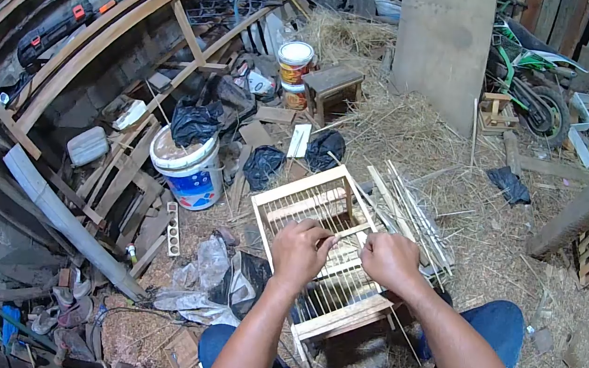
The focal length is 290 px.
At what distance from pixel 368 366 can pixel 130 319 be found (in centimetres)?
96.6

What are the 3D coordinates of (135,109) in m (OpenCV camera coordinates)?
(-0.702, -0.335, 1.098)

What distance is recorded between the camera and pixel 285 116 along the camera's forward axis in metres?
1.623

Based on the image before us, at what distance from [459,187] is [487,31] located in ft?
2.647

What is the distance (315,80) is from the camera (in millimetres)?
1377

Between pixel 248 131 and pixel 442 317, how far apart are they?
1.379 meters

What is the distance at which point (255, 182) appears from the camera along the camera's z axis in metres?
1.345

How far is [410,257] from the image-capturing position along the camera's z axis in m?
0.420

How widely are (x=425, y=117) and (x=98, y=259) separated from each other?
5.166 ft

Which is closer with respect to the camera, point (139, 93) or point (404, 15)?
point (404, 15)

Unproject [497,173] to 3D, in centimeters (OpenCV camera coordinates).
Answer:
(97.9, -7.2, 114.5)

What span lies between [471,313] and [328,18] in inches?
73.53

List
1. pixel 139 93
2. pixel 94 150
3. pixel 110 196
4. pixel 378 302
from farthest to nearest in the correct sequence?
pixel 139 93, pixel 110 196, pixel 94 150, pixel 378 302

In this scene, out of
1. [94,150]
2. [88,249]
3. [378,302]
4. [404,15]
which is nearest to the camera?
[378,302]

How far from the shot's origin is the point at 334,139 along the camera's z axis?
137.3 cm

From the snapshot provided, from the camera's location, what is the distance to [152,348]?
34.62 inches

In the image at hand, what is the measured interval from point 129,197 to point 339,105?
1.205 meters

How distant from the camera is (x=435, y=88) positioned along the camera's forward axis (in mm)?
1315

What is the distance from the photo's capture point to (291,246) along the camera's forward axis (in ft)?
1.526

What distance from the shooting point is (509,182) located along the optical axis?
1.075 meters

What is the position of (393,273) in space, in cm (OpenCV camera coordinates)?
(15.1, 13.6, 40.9)

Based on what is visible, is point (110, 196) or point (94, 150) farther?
point (110, 196)
